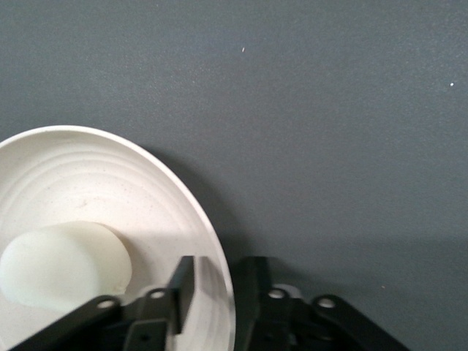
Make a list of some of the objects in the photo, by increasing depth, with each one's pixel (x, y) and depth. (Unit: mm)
- white rounded object: [61, 268], 136 mm
- white rounded object: [50, 175], 175 mm

